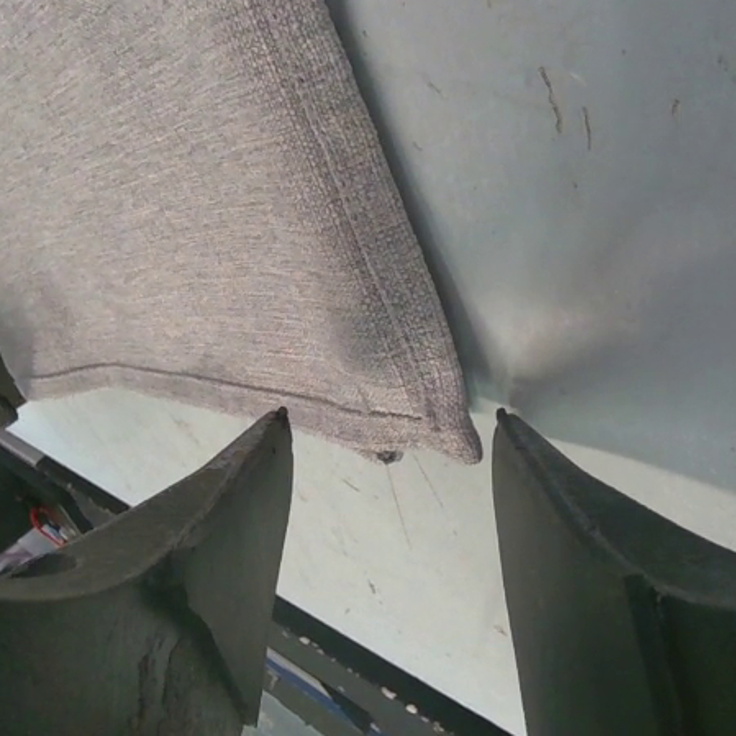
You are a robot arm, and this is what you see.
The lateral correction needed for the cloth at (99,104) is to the left.
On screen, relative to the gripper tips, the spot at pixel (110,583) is lower.
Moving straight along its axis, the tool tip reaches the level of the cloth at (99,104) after 3 in.
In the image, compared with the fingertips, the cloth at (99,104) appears higher.
